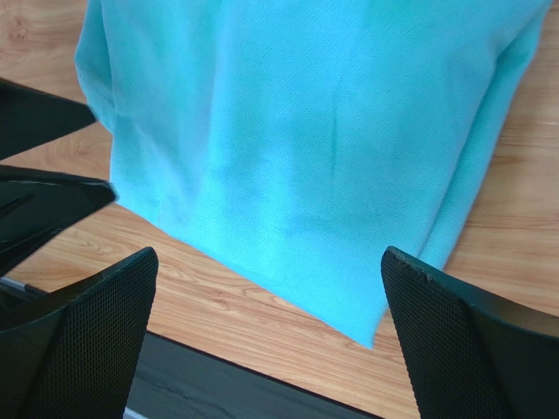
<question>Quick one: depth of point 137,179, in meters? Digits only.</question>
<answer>0.273</answer>
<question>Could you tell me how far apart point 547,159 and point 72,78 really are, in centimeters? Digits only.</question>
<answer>32.6</answer>
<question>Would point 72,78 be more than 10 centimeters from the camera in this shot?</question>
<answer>yes</answer>
